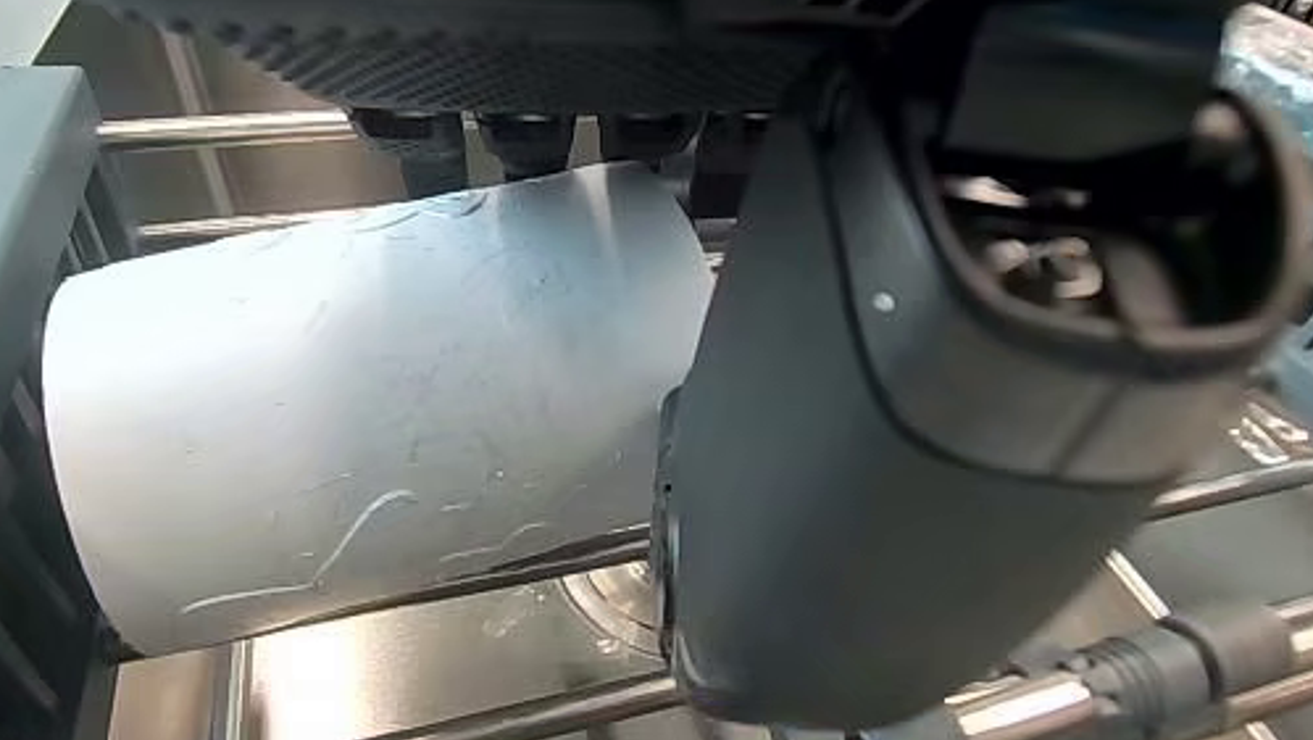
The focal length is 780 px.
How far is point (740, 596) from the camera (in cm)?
7.6
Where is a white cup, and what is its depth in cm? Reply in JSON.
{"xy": [364, 393], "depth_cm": 10.4}
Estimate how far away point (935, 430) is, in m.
0.052
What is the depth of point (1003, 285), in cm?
4.8
